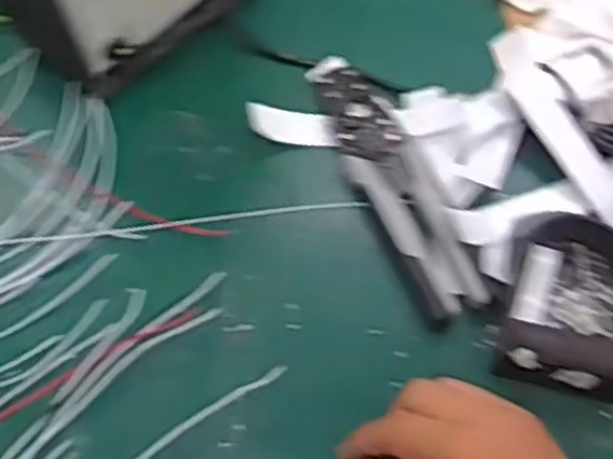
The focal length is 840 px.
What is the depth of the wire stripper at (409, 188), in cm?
53.7
